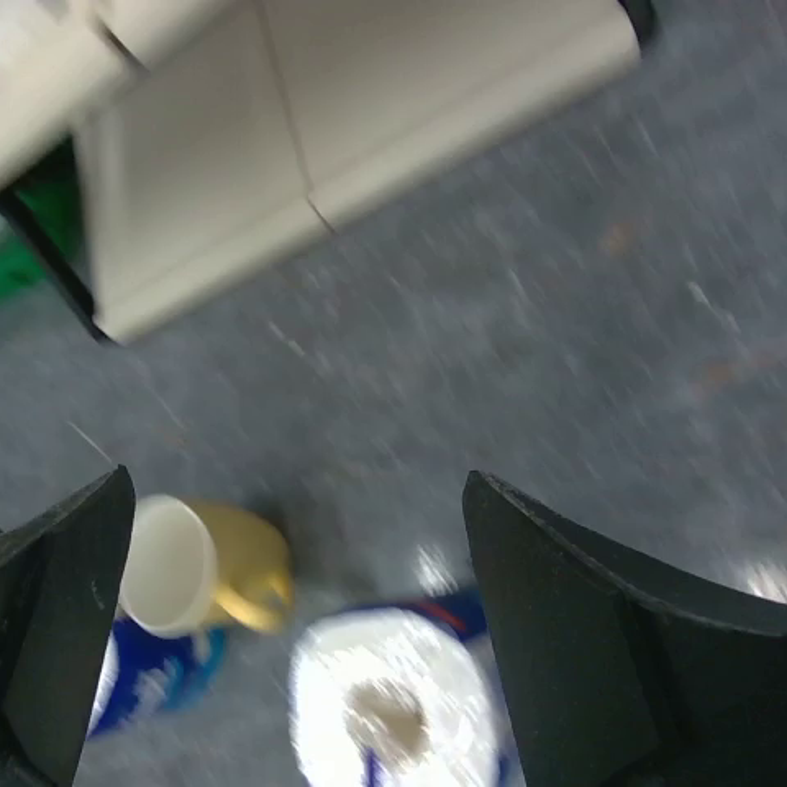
Choose right or left: where is the yellow mug seen at column 207, row 564 relative to the paper towel roll seen at column 382, row 684 in the photo?
a) right
b) left
=> b)
Picture-wise, does getting the paper towel roll seen at column 382, row 684 to the yellow mug seen at column 207, row 564 require moving it down or up?
a) up
b) down
=> a)
If the gripper travels 6 centimetres the way it's pointing, do its fingertips stop short of the point level with the yellow mug seen at column 207, row 564?
a) No
b) Yes
=> b)
